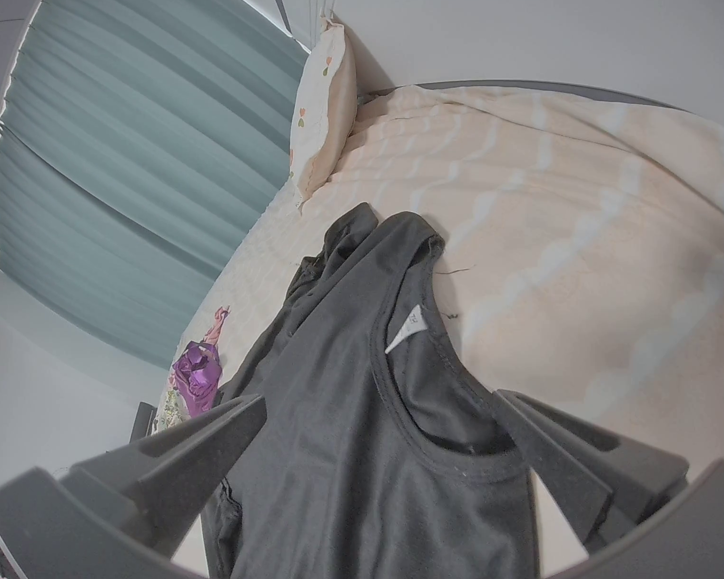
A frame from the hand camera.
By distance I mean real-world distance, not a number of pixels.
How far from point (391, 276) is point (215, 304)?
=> 974 mm
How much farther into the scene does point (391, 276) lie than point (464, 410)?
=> 100 mm
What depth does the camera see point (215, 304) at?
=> 947 mm
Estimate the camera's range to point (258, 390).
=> 290 mm
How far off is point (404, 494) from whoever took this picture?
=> 112 mm
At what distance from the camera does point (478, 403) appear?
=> 113 mm
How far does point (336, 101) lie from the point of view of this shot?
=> 432 mm
